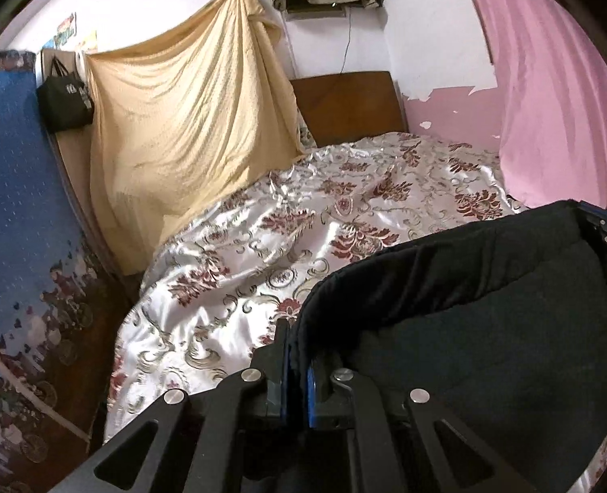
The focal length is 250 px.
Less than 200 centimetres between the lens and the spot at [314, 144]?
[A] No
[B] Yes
B
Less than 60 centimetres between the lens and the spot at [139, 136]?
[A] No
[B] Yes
A
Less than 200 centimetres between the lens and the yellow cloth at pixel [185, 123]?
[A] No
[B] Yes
B
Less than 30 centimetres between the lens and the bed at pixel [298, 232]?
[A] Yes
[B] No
B
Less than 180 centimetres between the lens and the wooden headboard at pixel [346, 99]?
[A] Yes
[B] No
A
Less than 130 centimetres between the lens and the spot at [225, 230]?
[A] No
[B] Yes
B
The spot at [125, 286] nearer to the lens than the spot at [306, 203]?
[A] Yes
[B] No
B
